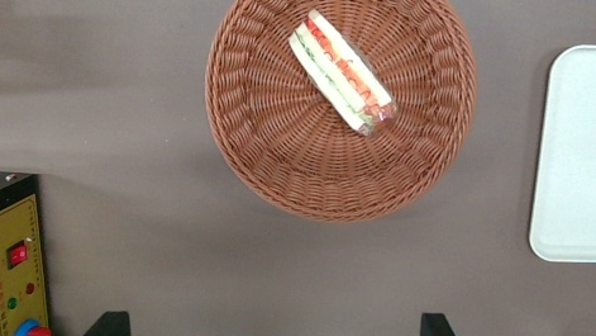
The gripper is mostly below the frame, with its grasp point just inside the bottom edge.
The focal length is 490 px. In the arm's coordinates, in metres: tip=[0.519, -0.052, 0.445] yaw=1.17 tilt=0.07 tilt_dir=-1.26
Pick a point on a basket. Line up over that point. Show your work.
Basket: at (280, 133)
Going straight down, the gripper lands at: (322, 130)
Offset right in the image ≈ -0.051 m
Offset up in the image ≈ -0.004 m
Image right, in the arm's axes = (cos(yaw), sin(yaw)) = (cos(1.17), sin(1.17)) = (0.390, 0.921)
Image up, in the arm's axes = (-sin(yaw), cos(yaw)) = (-0.921, 0.390)
Move = offset right × image right + offset up × image up = -0.051 × (0.390, 0.921) + (-0.004) × (-0.921, 0.390) = (-0.016, -0.049) m
Target = tip + move = (0.519, -0.052) + (-0.016, -0.049) = (0.503, -0.101) m
Distance to move = √((-0.016)² + (-0.049)²) = 0.052 m
Already lined up (within 0.02 m)? 0.052 ≥ 0.02, so no
